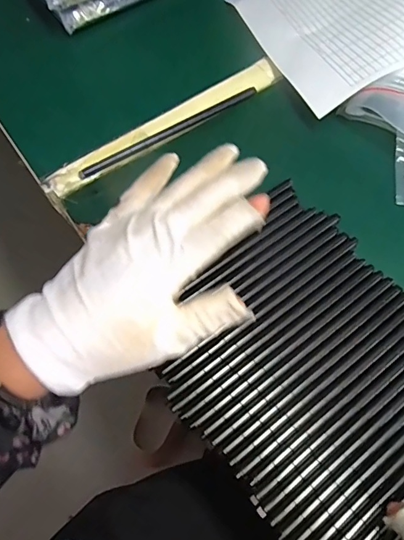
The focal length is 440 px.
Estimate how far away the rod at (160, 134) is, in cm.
38.3
